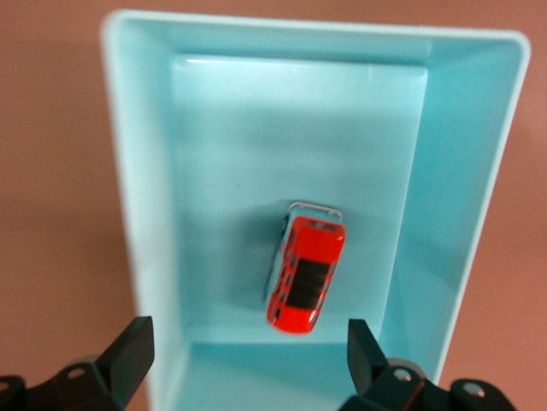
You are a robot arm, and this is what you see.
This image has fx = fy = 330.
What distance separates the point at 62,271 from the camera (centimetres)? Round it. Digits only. 34
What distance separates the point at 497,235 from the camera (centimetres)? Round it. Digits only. 35
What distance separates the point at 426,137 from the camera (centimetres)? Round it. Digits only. 29
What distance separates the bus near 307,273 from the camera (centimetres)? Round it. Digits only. 29
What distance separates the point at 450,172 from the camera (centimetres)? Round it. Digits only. 26
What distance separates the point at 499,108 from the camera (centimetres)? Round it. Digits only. 21
